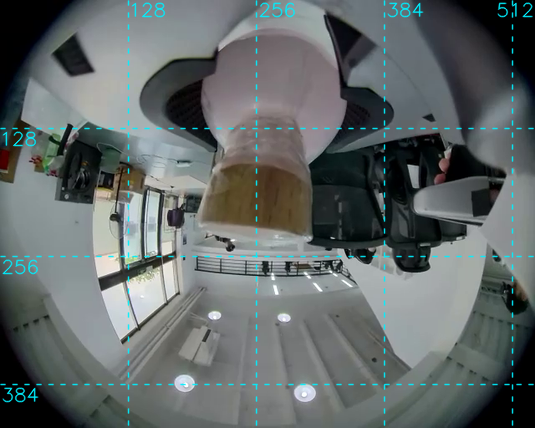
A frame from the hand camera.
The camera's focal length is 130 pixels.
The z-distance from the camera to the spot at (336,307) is 4.41 metres.
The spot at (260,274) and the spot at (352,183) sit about 5.50 metres from each other.
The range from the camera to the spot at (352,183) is 0.64 metres.
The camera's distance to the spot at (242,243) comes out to 5.37 metres.
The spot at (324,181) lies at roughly 0.65 metres from the camera.
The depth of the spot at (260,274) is 5.27 metres.
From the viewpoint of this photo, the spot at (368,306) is 3.99 metres away.
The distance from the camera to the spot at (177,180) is 2.69 metres.
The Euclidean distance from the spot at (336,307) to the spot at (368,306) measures 1.46 metres.
